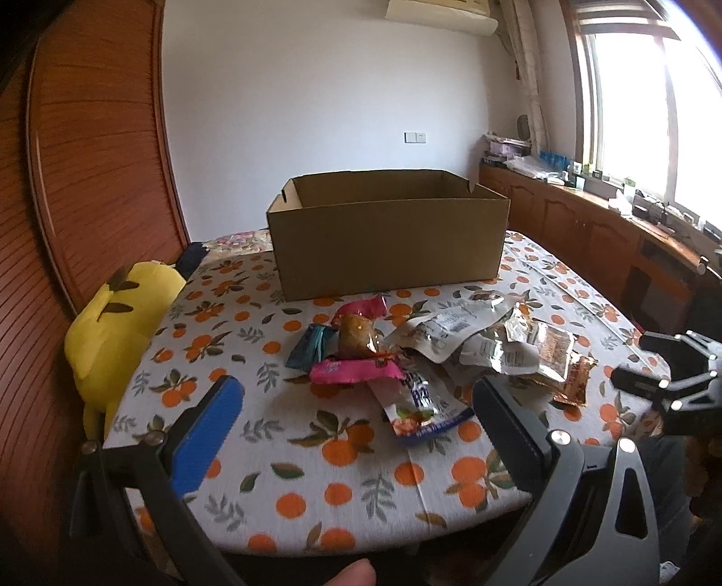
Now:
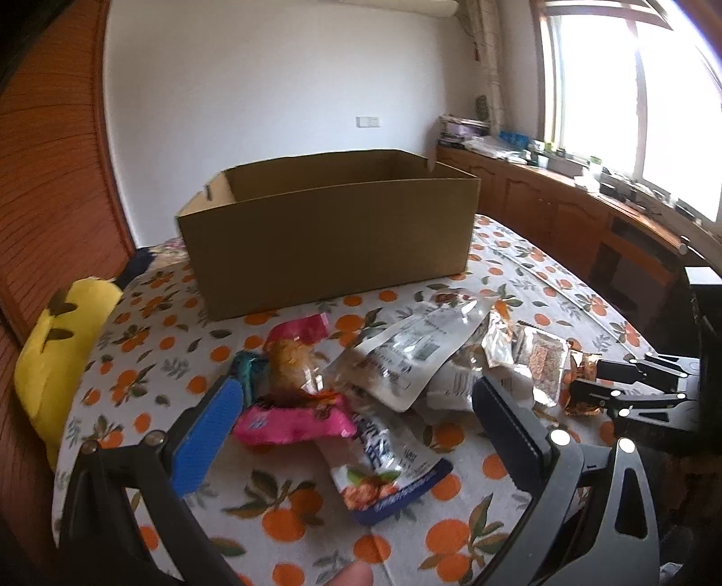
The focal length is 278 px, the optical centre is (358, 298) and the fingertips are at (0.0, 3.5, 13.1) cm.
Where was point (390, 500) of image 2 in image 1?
[428, 430]
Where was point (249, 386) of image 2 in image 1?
[320, 349]
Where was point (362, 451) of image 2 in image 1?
[409, 393]
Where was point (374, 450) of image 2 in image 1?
[418, 394]
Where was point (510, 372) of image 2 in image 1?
[523, 346]
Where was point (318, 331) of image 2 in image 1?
[379, 309]
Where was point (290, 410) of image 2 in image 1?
[357, 361]
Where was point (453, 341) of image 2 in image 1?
[482, 323]
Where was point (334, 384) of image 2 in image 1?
[388, 350]
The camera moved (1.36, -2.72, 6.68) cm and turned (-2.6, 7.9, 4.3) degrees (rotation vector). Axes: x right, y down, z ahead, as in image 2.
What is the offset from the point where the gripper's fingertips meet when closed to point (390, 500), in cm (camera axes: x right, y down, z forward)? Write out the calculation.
Same point in image 1: (428, 430)
Lens distortion: too large to triangulate
Depth by eye ~ 12.2 cm
Right of the camera ~ 1.7 cm
Down from the camera ~ 11.1 cm
Offset = (right, down, depth) - fingertips = (1.7, 11.1, 12.2) - (0.0, 3.5, 13.1) = (1.7, 7.6, -0.9) cm
If I closed now, would that point be between the fingertips? no
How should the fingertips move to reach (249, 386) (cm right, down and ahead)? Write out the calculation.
Same point in image 1: (320, 349)
Lens distortion: too large to triangulate
Depth by eye ~ 19.2 cm
Right of the camera ~ -8.3 cm
Down from the camera ~ 6.7 cm
Offset = (right, down, depth) - fingertips = (-8.3, 6.7, 19.2) - (0.0, 3.5, 13.1) = (-8.3, 3.2, 6.1) cm
If I closed now, would that point be between the fingertips? no
